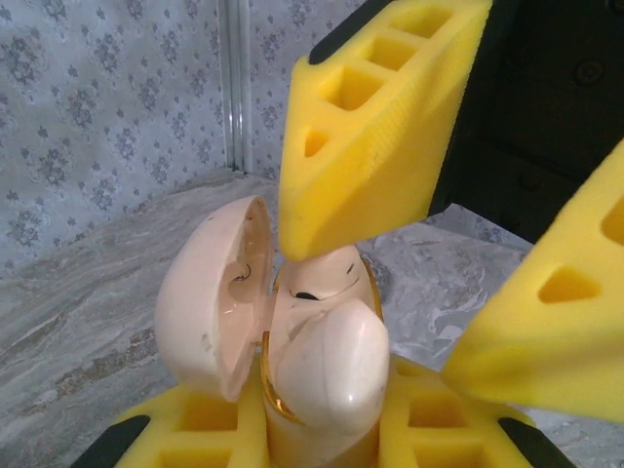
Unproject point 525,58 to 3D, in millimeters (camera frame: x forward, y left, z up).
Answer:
(93, -51, 44)

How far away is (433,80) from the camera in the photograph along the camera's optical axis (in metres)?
0.073

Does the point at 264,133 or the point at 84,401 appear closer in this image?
the point at 84,401

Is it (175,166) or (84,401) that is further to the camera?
(175,166)

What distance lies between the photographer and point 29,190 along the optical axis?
48.4 cm

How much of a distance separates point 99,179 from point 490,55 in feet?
1.980

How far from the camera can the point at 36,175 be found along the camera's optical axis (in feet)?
1.594

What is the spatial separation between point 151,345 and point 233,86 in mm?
546

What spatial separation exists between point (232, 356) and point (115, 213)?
24.76 inches

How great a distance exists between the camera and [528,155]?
0.342 ft

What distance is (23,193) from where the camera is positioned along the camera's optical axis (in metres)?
0.477

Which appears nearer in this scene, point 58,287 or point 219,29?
point 58,287

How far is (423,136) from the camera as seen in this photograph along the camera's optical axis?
8.3 centimetres

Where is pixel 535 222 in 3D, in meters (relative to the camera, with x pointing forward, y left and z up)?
(0.110, -0.063, 0.003)

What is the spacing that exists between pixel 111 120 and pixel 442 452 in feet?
2.071

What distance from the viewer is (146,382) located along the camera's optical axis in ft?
1.154

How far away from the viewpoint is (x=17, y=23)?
425 mm

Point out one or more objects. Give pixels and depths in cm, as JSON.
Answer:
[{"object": "charging case", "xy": [203, 312], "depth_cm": 5.4}, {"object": "lid", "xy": [210, 292], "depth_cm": 5.6}]
